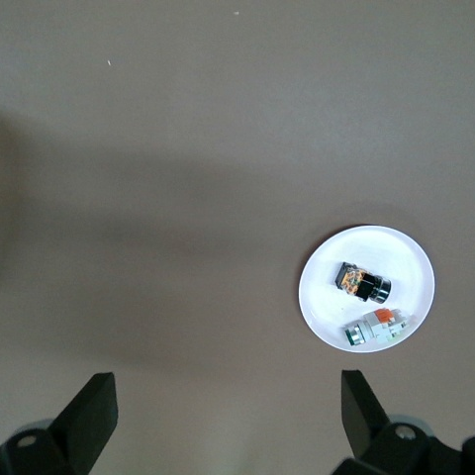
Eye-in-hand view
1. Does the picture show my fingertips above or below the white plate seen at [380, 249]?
The fingertips appear below the white plate seen at [380, 249] in the picture.
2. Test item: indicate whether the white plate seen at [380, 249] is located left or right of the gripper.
Confirmed: right.
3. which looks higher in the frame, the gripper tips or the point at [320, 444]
In the frame, the gripper tips appear higher than the point at [320, 444].
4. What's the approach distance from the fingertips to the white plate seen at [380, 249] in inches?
Roughly 13.9 inches.
